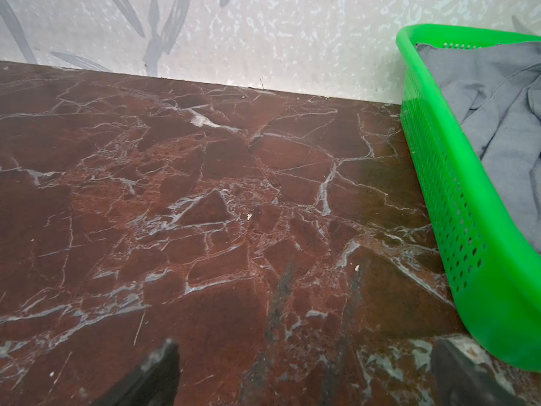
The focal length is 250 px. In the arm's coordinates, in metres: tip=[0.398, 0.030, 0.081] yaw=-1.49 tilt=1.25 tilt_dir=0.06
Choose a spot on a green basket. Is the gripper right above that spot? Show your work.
Green basket: pixel (536, 324)
Where the gripper would land: (291, 396)
Error right in the image ~ 0.110 m
Error up in the image ~ 0.014 m
Image right, in the arm's axes = (cos(yaw), sin(yaw)) = (cos(-1.49), sin(-1.49)) = (0.081, -0.997)
Image up, in the arm's axes = (-sin(yaw), cos(yaw)) = (0.997, 0.081)
Move = error right * image right + error up * image up = 0.110 * (0.081, -0.997) + 0.014 * (0.997, 0.081) = (0.023, -0.109) m
Target = tip + move = (0.398, 0.030) + (0.023, -0.109) = (0.421, -0.079) m
Distance to move = sqrt(0.023**2 + (-0.109)**2) = 0.111 m
Lined up (within 0.02 m)? 0.111 >= 0.02, so no
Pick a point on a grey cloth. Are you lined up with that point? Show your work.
Grey cloth: pixel (524, 93)
Where the gripper would land: (291, 396)
Error right in the image ~ 0.262 m
Error up in the image ~ 0.261 m
Image right, in the arm's axes = (cos(yaw), sin(yaw)) = (cos(-1.49), sin(-1.49)) = (0.081, -0.997)
Image up, in the arm's axes = (-sin(yaw), cos(yaw)) = (0.997, 0.081)
Move = error right * image right + error up * image up = 0.262 * (0.081, -0.997) + 0.261 * (0.997, 0.081) = (0.281, -0.240) m
Target = tip + move = (0.398, 0.030) + (0.281, -0.240) = (0.679, -0.210) m
Distance to move = sqrt(0.281**2 + (-0.240)**2) = 0.370 m
Lined up (within 0.02 m)? 0.370 >= 0.02, so no
